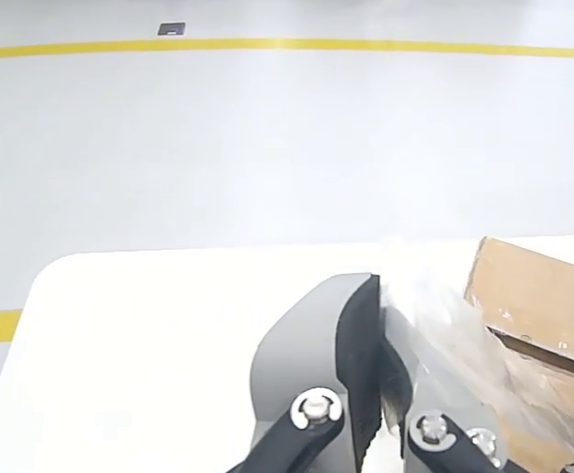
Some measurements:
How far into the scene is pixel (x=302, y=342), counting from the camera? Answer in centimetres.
10.7

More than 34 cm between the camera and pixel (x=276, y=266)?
Yep.

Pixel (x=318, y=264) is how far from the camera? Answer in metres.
0.615

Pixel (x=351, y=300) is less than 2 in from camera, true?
Nope.

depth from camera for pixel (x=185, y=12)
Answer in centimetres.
249.2

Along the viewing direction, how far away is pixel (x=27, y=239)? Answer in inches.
60.8

